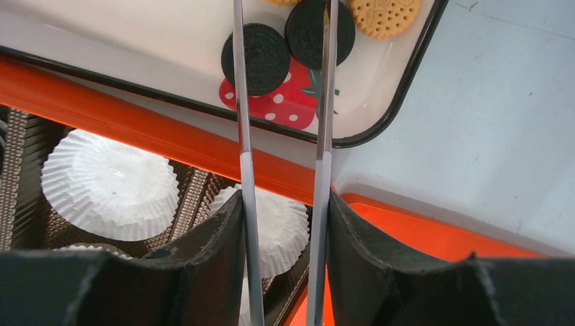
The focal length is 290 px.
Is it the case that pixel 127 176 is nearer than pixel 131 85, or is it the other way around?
pixel 131 85

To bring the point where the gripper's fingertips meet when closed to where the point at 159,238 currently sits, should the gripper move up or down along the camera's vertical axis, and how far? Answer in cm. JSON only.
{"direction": "down", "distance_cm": 4.4}

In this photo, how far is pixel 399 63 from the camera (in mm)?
210

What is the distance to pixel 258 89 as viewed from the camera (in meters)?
0.20

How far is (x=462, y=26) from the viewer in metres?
0.21

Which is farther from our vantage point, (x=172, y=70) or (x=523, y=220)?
(x=523, y=220)

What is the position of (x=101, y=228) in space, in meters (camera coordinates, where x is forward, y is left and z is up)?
(0.229, 0.149, -0.052)

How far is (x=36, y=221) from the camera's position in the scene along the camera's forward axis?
211 mm

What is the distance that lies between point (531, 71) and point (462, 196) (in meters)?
0.12

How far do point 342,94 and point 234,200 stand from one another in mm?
131

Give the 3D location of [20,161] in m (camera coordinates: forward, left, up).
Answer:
(0.174, 0.162, 0.001)

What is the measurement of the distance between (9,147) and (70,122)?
0.05 meters

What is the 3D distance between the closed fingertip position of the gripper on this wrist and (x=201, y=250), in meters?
0.08

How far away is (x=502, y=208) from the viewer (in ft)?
0.94

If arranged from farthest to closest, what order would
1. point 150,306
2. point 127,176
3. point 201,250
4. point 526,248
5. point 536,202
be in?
point 526,248 > point 536,202 > point 127,176 > point 201,250 > point 150,306

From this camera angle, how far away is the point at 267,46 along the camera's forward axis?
19.1 centimetres

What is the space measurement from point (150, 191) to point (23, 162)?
78 millimetres

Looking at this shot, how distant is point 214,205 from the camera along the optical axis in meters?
0.22

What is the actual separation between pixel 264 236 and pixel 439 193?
6.53 inches

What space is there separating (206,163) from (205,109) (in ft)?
0.15

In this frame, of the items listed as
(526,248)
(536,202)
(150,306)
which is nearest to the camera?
(150,306)

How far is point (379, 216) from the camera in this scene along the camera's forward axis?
10.59 inches

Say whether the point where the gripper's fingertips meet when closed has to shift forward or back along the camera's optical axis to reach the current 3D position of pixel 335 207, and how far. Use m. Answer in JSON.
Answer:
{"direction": "back", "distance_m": 0.032}

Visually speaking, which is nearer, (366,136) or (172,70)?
(172,70)

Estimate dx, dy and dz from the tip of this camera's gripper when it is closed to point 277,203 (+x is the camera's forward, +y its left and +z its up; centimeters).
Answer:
(9.7, 0.9, -1.7)

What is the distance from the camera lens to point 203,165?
0.569 feet

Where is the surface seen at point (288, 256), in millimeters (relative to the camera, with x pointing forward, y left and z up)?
(252, 1, -80)
